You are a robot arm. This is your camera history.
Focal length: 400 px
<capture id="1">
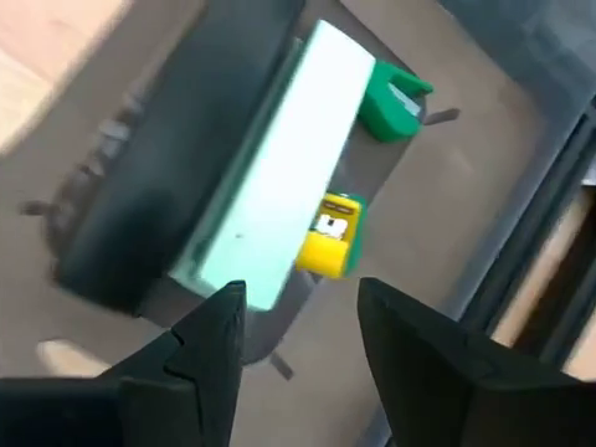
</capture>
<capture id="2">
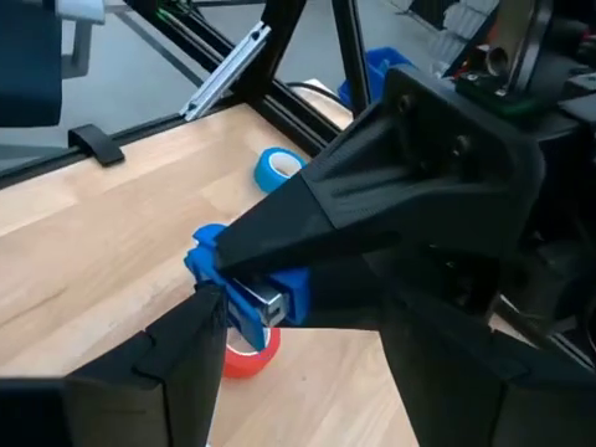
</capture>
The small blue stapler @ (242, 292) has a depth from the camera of 10.6 centimeters.
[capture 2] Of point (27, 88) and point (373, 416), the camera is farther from point (27, 88).
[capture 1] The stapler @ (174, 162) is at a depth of 11.8 centimeters.
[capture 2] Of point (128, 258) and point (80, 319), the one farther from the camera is point (128, 258).
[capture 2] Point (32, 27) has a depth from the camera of 94.4 centimeters.
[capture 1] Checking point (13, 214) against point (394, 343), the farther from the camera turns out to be point (13, 214).
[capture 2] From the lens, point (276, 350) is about 32.0 centimeters away.
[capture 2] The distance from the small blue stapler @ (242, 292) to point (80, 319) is 23.9 centimeters.
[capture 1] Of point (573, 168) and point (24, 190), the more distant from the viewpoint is point (573, 168).
